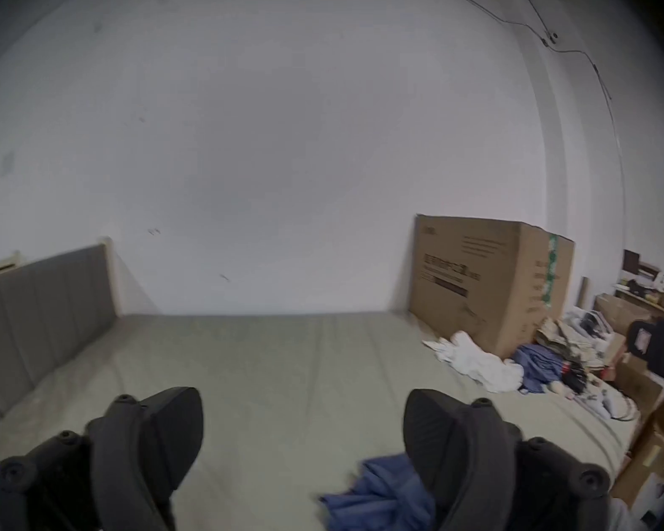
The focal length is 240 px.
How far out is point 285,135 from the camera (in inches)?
37.63

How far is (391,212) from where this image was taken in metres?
1.146

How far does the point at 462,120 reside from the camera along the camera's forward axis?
1.142 metres

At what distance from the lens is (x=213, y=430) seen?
38.0cm

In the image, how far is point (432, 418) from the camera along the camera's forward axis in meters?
0.074

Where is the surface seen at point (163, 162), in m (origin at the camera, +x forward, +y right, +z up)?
(0.834, -0.734, 0.484)

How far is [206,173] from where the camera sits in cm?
90.3

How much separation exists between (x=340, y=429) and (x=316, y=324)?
0.580m

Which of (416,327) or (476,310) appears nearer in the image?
(476,310)

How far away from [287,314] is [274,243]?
0.338 meters

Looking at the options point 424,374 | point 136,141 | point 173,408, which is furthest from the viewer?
point 136,141

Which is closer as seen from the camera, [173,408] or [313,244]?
[173,408]

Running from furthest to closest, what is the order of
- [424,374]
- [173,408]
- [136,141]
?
[136,141]
[424,374]
[173,408]

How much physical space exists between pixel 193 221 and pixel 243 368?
68.0 cm

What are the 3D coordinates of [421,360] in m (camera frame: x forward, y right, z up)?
(0.743, 0.310, -0.315)

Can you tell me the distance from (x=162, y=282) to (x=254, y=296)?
0.451 meters

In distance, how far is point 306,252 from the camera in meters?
1.079

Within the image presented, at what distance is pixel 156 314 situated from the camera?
93.7 centimetres

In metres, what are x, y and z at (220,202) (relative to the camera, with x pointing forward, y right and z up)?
(0.944, -0.475, 0.281)

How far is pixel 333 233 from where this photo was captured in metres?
1.096

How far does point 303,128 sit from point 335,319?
0.876m

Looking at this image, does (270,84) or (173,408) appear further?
(270,84)

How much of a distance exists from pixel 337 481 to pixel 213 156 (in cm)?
116.8
